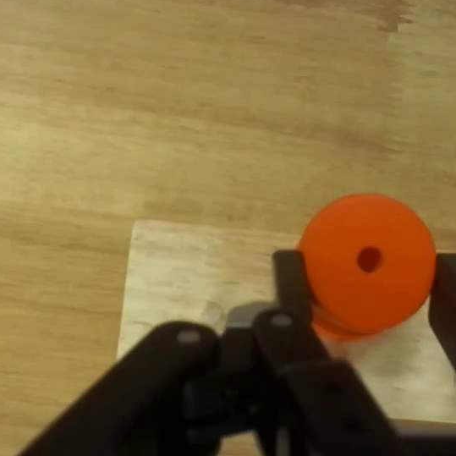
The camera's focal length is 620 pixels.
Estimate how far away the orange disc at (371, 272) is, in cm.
15.8
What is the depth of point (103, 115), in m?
0.207
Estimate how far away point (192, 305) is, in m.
0.201
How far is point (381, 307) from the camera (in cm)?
15.9
